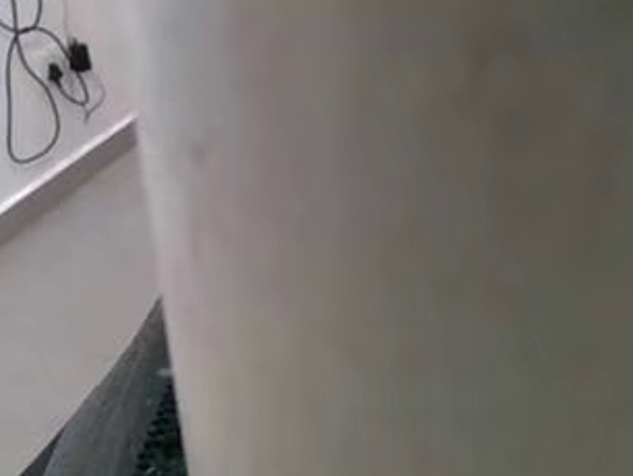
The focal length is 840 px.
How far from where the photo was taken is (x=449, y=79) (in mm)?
45

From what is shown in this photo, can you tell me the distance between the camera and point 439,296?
51mm

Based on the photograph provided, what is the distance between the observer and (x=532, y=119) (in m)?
0.045

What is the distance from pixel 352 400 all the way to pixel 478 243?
1.4cm

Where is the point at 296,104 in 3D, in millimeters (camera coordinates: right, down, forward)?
(-1, -8, 49)

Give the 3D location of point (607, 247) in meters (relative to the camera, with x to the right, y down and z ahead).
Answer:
(0.017, 0.001, 0.048)

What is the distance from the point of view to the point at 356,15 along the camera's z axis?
0.046m

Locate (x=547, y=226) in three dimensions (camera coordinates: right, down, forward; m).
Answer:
(0.013, -0.001, 0.048)

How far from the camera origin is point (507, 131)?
0.046 m

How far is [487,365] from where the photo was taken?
2.07 inches

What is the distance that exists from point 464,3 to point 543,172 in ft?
0.034

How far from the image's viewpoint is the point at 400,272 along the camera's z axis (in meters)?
0.051

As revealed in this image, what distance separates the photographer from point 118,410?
7.3 centimetres

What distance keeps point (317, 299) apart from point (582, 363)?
0.66 inches

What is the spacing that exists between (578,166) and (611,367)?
0.045ft

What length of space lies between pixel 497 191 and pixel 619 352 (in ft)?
0.043

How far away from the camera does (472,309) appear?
51 mm
